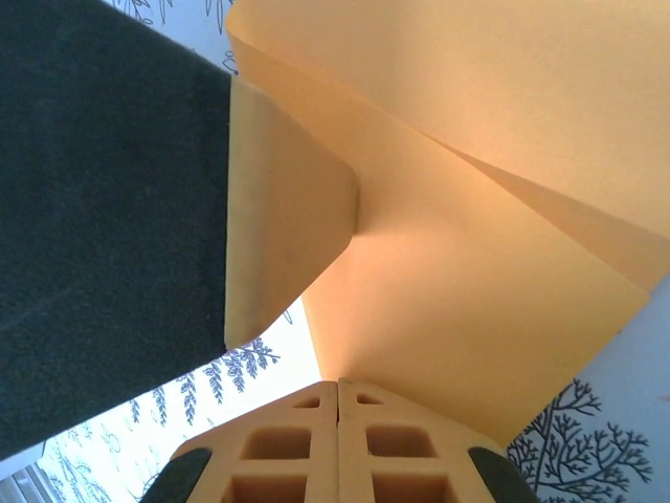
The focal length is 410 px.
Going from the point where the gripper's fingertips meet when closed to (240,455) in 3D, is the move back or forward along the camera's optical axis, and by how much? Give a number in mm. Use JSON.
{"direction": "back", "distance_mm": 30}

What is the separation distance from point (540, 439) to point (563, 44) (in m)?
0.07

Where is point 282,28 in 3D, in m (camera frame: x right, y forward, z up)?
(-0.012, 0.089, 0.048)

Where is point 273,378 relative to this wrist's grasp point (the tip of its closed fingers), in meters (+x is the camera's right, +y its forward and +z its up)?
(-0.017, 0.017, 0.000)

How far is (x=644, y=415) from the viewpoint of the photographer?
0.06 meters

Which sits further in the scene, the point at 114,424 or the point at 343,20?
the point at 114,424

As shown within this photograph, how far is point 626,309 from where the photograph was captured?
62mm

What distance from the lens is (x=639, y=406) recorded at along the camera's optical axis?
6.4 cm

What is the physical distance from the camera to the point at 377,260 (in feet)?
0.28

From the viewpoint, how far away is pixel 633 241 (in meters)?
0.06

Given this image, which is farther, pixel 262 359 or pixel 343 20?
pixel 262 359

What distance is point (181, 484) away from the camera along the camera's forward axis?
2.19 inches

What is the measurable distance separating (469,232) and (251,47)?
0.07m

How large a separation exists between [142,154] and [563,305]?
6.6 cm

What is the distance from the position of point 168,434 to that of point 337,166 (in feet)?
0.41

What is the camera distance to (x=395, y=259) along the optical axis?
0.274 feet

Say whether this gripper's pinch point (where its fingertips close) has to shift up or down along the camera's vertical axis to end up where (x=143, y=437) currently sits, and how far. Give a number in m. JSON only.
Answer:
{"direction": "down", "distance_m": 0.038}

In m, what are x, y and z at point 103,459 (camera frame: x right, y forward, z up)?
(-0.106, 0.186, -0.095)

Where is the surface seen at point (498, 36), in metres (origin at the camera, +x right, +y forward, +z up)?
(0.026, 0.066, 0.035)

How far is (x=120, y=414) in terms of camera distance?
0.17m

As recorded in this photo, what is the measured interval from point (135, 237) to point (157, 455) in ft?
0.46

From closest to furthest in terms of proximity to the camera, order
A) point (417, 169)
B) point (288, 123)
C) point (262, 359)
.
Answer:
1. point (288, 123)
2. point (417, 169)
3. point (262, 359)

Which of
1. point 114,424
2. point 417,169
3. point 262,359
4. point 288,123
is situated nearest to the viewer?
point 288,123

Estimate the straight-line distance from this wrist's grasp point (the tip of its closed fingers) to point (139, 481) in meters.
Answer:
0.13

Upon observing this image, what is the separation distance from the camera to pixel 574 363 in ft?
0.22

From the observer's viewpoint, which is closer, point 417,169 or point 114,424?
point 417,169
